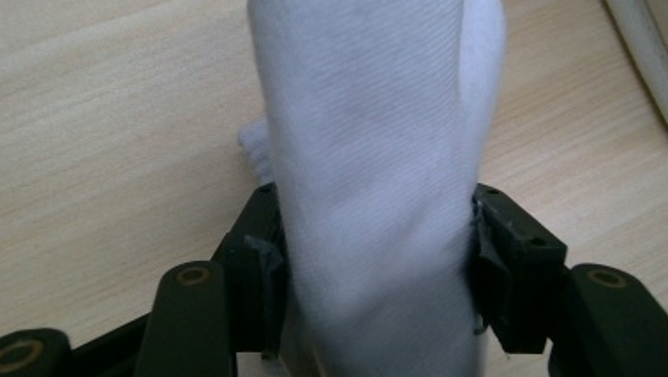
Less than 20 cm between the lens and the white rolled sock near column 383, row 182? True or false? True
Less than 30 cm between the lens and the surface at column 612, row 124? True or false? True
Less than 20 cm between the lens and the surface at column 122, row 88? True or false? True
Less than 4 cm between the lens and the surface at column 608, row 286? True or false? False
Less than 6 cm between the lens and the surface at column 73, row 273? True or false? False
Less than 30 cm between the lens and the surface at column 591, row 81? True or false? True
